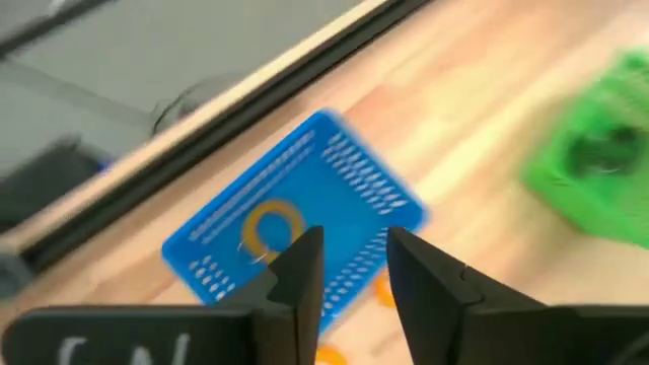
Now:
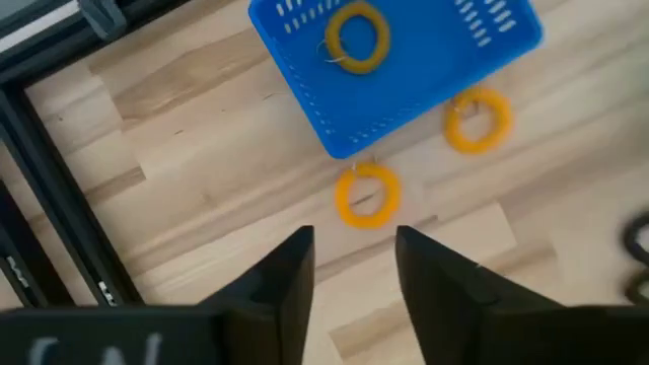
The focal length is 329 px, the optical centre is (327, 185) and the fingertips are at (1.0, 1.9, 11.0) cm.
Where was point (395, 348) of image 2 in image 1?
out of view
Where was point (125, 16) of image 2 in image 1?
[32, 268]
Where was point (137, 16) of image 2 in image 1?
[47, 262]
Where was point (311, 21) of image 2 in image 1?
[224, 230]
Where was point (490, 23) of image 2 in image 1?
[385, 200]
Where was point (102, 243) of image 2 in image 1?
out of view
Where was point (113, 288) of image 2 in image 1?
out of view
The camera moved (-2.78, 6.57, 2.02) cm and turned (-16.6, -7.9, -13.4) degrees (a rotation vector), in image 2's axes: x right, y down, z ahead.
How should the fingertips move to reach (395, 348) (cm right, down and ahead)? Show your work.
In image 1: out of view, so can't triangulate
Depth ≈ 28.4 cm
Right of the camera ≈ 6.0 cm
Down from the camera ≈ 14.2 cm
From the fingertips = (right, down, depth) − fingertips = (6.0, 14.2, 28.4) − (1.0, 1.9, 11.0) = (5.0, 12.3, 17.4) cm
If I closed now, would that point be between the fingertips? no
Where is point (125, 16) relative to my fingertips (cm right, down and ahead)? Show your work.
In image 1: (32, 268)
Lens distortion: small
Without the rotation = (32, 268) rotated by (16.6, 7.9, 13.4) degrees = (106, 110)
Parallax in y = 110 − 16 = 94 px
Pixels from centre = 110 − 185 = -75 px
Depth = (focal length × move down − pixels from centre × move ahead) / parallax = (329 × 6.57 − (-75) × 2.02) / 94 = (2161.53 − (-151.5)) / 94 = 2313.03 / 94 = 24.6 cm
Right of the camera ≈ -15.3 cm
Down from the camera ≈ -12.8 cm
From the fingertips = (right, down, depth) − fingertips = (-15.3, -12.8, 24.6) − (1.0, 1.9, 11.0) = (-16.3, -14.7, 13.6) cm
If I closed now, would that point be between the fingertips? no
